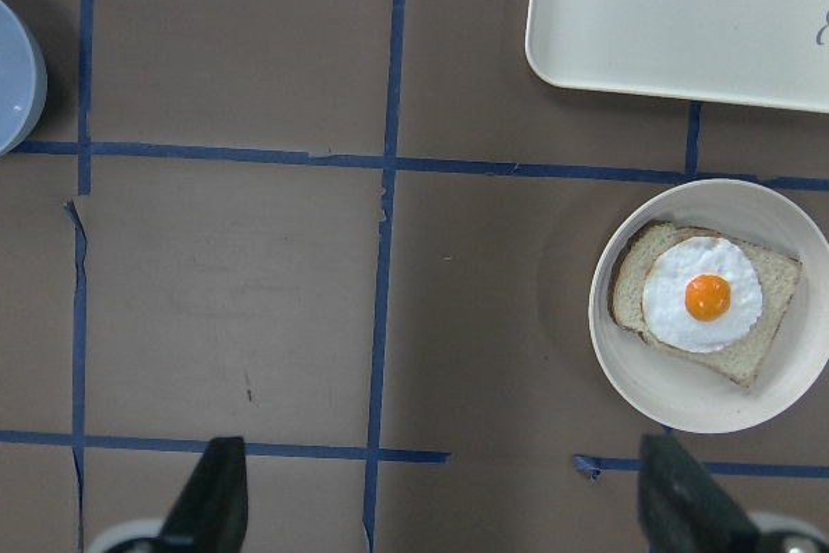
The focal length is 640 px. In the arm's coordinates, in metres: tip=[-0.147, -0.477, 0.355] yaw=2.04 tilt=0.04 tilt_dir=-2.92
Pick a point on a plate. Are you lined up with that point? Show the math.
Plate: pixel (684, 396)
Where the gripper would land: (398, 262)
Offset right in the picture ≈ 0.230 m
Offset up in the picture ≈ -0.110 m
Picture right, in the arm's axes = (cos(yaw), sin(yaw)) = (cos(2.04), sin(2.04)) = (-0.452, 0.892)
Picture up, in the arm's axes = (-sin(yaw), cos(yaw)) = (-0.892, -0.452)
Move = offset right * picture right + offset up * picture up = 0.230 * (-0.452, 0.892) + (-0.110) * (-0.892, -0.452) = (-0.006, 0.255) m
Goal = tip + move = (-0.147, -0.477) + (-0.006, 0.255) = (-0.153, -0.222) m
Length of the move = sqrt((-0.006)^2 + 0.255^2) = 0.255 m
Lined up (within 0.02 m)? 0.255 >= 0.02, so no
